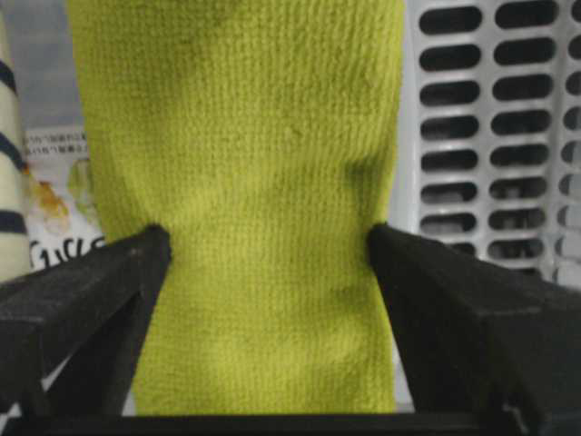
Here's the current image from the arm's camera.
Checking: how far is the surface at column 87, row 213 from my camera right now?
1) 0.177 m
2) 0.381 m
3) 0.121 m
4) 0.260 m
1
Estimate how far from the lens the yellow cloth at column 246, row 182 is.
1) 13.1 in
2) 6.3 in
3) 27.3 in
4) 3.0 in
2
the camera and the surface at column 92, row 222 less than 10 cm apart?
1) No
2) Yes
1
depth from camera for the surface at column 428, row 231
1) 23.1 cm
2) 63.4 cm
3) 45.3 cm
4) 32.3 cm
1
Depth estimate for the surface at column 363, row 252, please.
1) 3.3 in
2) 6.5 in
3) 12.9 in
2
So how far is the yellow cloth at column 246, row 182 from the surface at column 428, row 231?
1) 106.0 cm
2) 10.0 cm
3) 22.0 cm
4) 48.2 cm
2
